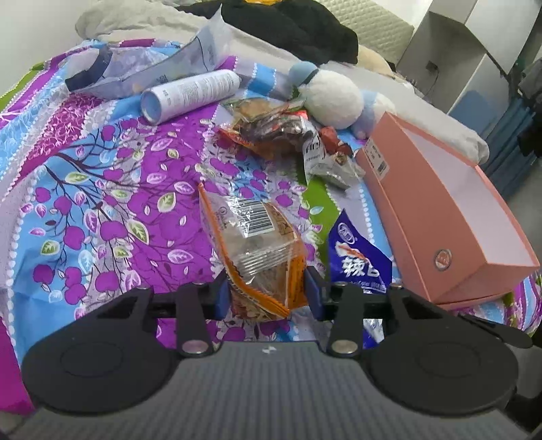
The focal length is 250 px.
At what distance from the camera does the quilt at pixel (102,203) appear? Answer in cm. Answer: Depth: 20.4 cm.
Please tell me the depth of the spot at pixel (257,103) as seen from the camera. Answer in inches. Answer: Maybe 17.1 in.
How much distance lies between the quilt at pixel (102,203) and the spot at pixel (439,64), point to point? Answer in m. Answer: About 2.545 m, straight-line.
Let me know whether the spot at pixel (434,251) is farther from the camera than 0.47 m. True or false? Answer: false
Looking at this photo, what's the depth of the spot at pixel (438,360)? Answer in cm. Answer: I'd estimate 4.6 cm.
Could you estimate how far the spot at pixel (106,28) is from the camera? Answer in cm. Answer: 51.5 cm or so.
